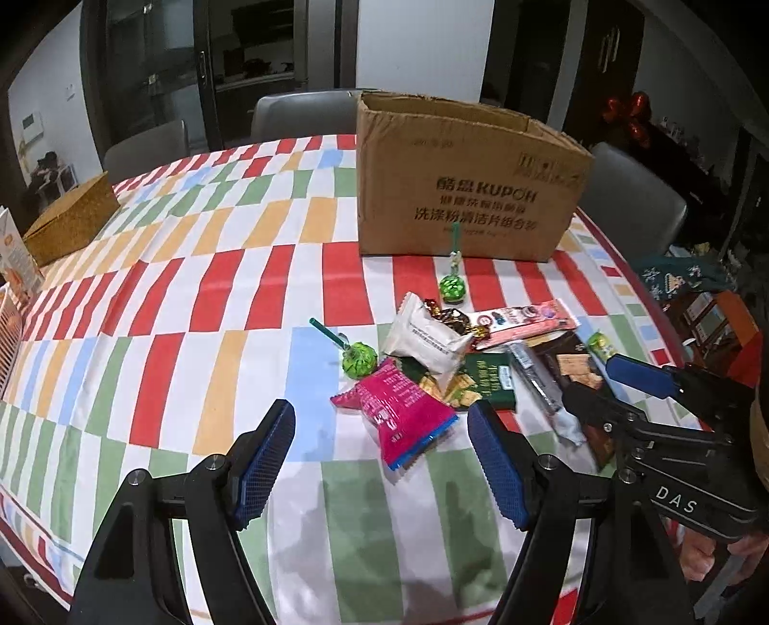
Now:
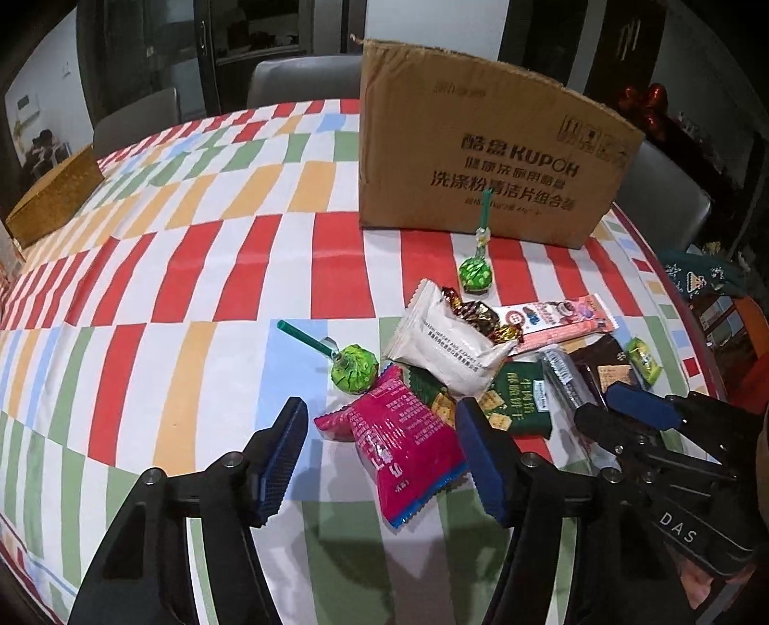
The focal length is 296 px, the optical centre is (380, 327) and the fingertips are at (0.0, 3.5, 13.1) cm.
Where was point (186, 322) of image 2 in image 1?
[221, 331]
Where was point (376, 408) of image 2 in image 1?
[376, 383]
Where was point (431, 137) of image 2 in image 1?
[412, 182]
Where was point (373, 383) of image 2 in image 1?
[373, 370]
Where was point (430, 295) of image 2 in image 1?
[413, 304]
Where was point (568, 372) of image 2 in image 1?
[529, 359]
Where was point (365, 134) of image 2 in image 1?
[362, 182]
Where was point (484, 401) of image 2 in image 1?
[458, 381]
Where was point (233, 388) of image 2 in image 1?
[264, 380]
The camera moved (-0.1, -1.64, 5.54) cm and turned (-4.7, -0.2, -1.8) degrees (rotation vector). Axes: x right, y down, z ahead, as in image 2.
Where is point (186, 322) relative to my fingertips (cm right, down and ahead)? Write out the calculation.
Same point in image 1: (221, 331)
Lens distortion: too large to triangulate
Estimated depth ≈ 17.7 cm
Right of the camera ≈ -13.7 cm
Down from the camera ≈ -0.4 cm
From the fingertips = (right, down, depth) - fingertips = (-13.7, -0.4, 17.7) - (0.0, 3.5, 13.1) = (-13.7, -3.9, 4.6) cm
Would closing now pinch that exact spot? no
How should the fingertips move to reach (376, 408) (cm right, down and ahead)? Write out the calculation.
Same point in image 1: (376, 383)
Lens distortion: small
Without the rotation = (376, 383) rotated by (4.7, 0.2, 1.8) degrees = (376, 358)
Parallax in y = 358 - 408 = -50 px
Pixels from centre = 358 - 327 = 31 px
Depth = (focal length · move down - pixels from centre · move ahead) / parallax = (296 · (-1.64) - 31 · 5.54) / (-50) = (-485.44 - 171.74) / (-50) = -657.18 / (-50) = 13.1 cm
Right of the camera = (x - centre x) · depth / focal length = (376 - 380) · 13.1 / 296 = -0.2 cm
Down from the camera = (y - centre y) · depth / focal length = (408 - 327) · 13.1 / 296 = 3.6 cm
From the fingertips = (right, down, depth) - fingertips = (-0.2, 3.6, 13.1) - (0.0, 3.5, 13.1) = (-0.2, 0.1, 0.0) cm
Would closing now pinch that exact spot? yes
